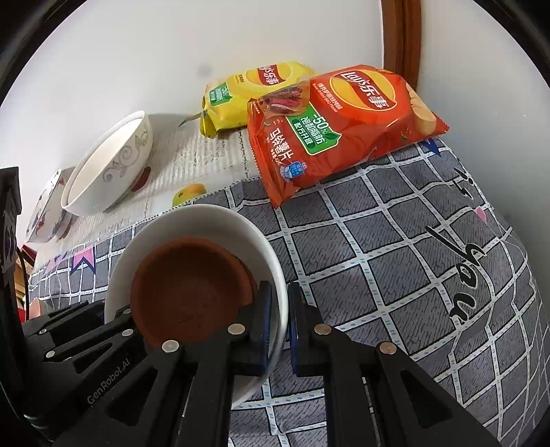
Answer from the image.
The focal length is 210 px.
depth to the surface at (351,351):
6.4 cm.
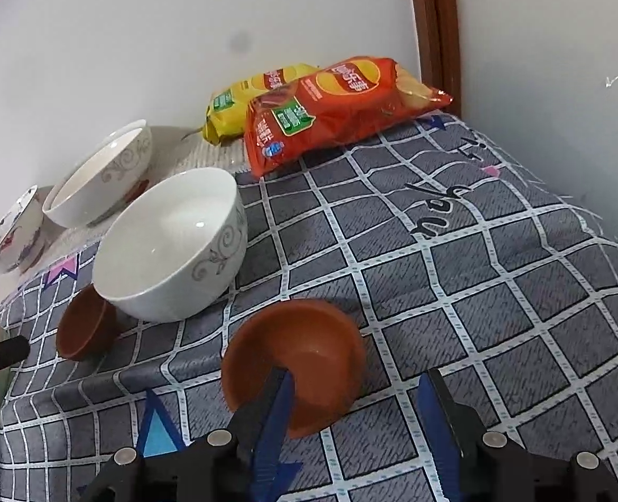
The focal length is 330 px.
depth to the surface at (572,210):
18.2 cm.
